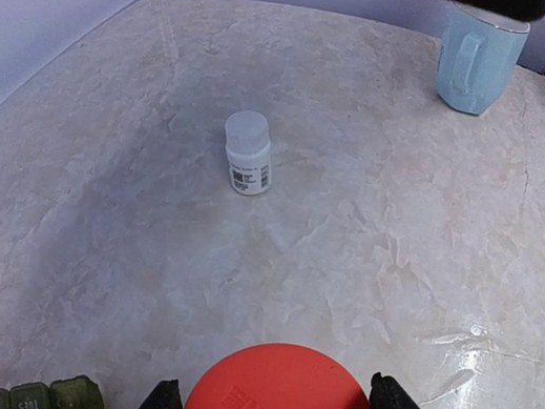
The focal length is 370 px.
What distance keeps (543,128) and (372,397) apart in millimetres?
409

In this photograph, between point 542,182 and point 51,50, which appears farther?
point 51,50

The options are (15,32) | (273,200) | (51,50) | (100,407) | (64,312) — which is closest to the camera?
(100,407)

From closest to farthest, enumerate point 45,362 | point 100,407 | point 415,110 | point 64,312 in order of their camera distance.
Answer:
point 100,407 → point 45,362 → point 64,312 → point 415,110

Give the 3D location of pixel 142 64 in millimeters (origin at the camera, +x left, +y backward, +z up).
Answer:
(159, -414, 171)

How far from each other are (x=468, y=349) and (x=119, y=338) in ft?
0.742

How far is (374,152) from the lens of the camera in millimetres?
311

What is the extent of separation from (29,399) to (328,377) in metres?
0.184

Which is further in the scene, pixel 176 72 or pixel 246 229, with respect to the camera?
pixel 176 72

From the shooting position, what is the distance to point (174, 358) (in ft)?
0.679

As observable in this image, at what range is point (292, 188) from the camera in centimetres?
28.7

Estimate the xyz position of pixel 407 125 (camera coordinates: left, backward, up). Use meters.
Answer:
(-0.130, -0.335, 0.076)

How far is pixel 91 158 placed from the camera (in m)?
0.314

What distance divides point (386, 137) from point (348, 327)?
7.19 inches

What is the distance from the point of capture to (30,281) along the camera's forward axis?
9.30 inches

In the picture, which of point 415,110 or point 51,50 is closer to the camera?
point 415,110

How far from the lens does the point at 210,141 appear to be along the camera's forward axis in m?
0.322

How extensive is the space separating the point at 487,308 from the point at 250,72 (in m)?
0.327

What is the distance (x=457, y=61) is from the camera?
0.281 metres

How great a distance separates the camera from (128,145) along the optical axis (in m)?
0.322

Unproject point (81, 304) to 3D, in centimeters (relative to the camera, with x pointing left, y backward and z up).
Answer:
(13.2, -22.7, -6.8)

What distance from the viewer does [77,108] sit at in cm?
36.4

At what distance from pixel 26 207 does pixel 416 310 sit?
0.324 meters
